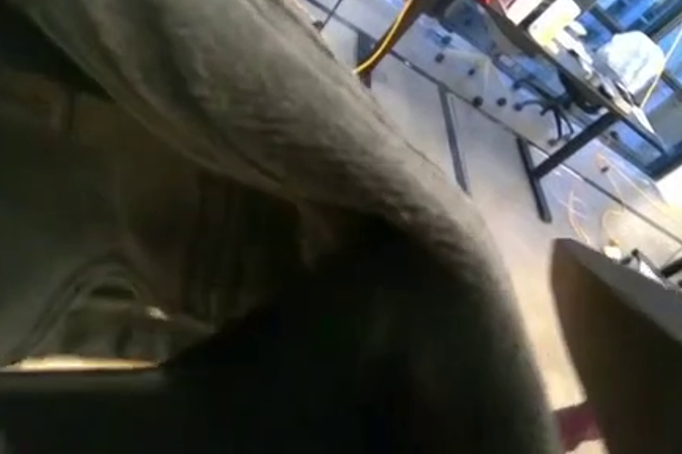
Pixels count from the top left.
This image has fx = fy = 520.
For the jaws to reach the cloth at column 223, row 123, they need to travel 3.3 centimeters to the left, 4.0 centimeters up and 3.9 centimeters back.
